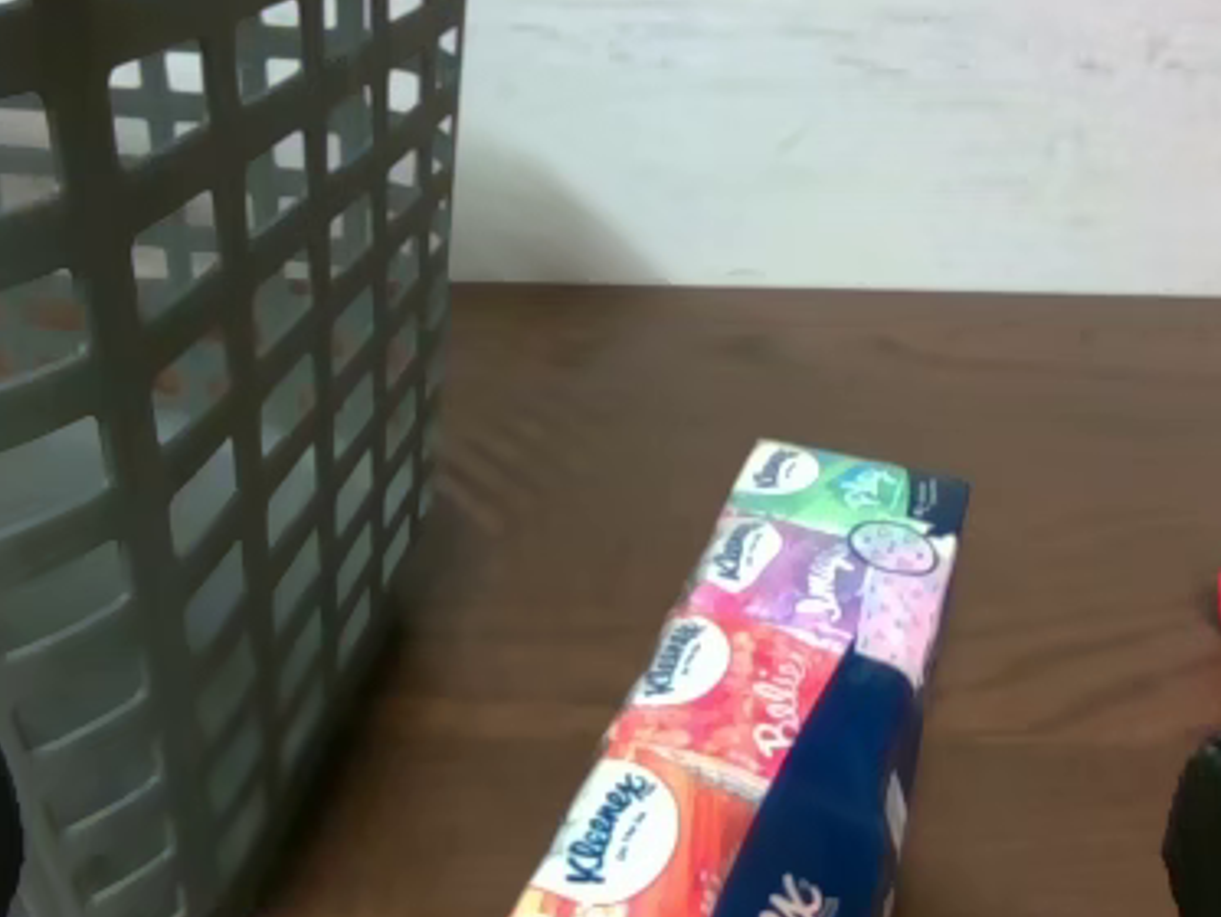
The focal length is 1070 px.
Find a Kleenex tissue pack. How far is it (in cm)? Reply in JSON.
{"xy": [708, 902], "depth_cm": 21.3}
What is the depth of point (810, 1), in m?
0.55
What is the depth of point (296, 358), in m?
0.22
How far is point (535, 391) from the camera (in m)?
0.52
